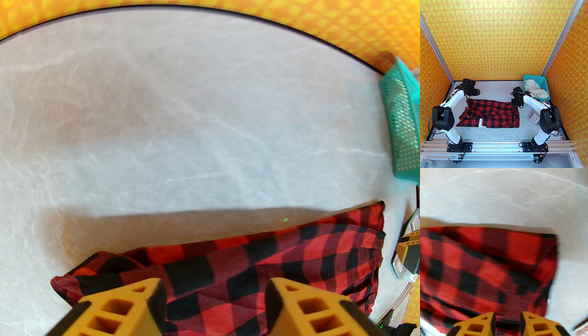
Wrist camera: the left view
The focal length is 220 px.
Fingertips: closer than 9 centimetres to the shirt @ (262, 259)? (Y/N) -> N
